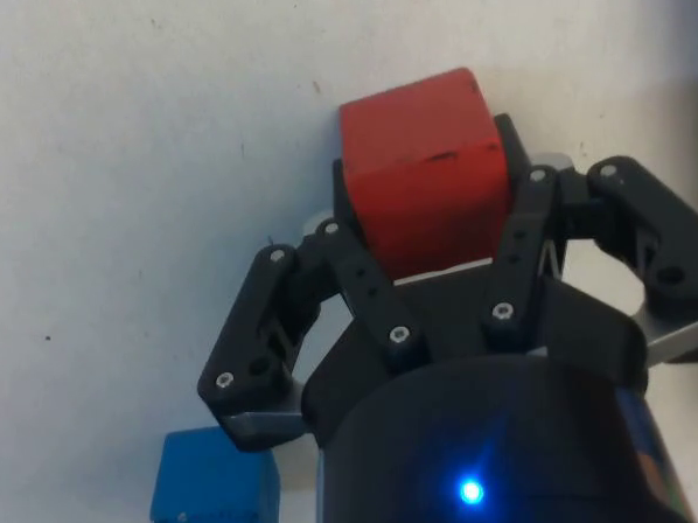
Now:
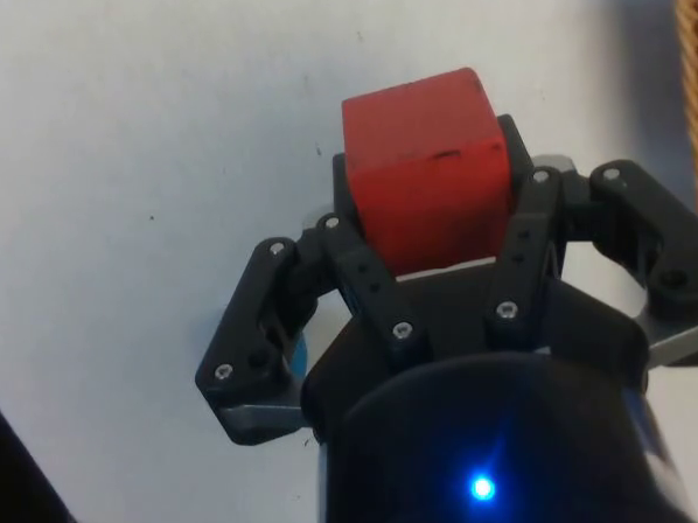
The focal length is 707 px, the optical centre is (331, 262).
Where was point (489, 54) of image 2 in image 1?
[508, 98]
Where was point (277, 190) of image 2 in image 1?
[218, 293]
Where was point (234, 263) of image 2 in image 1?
[170, 383]
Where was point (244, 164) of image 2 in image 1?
[168, 263]
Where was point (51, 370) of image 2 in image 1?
out of view
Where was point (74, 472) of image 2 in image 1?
out of view
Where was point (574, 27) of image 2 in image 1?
[633, 53]
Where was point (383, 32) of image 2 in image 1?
[351, 78]
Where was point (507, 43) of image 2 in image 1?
[534, 82]
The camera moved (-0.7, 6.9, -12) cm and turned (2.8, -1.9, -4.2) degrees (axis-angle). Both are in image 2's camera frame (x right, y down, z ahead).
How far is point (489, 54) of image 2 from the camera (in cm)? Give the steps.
Same point in image 1: (508, 98)
Lens distortion: small
Without the rotation = (508, 98) rotated by (-2.8, 1.9, 4.2) degrees = (542, 147)
Disparity in y = 147 - 54 = 93 px
Pixels from centre = 147 - 262 = -115 px
Depth = (focal length * move down - pixels from centre * move ahead) / disparity = (707 * 6.9 - (-115) * (-12)) / 93 = (4878.3 - 1380) / 93 = 3498.3 / 93 = 37.6 cm
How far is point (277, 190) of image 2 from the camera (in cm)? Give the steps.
Same point in image 1: (218, 293)
Lens distortion: small
Without the rotation = (218, 293) rotated by (-2.8, 1.9, 4.2) degrees = (238, 320)
Disparity in y = 320 - 190 = 130 px
Pixels from centre = 320 - 262 = 58 px
Depth = (focal length * move down - pixels from centre * move ahead) / disparity = (707 * 6.9 - 58 * (-12)) / 130 = (4878.3 - (-696)) / 130 = 5574.3 / 130 = 42.9 cm
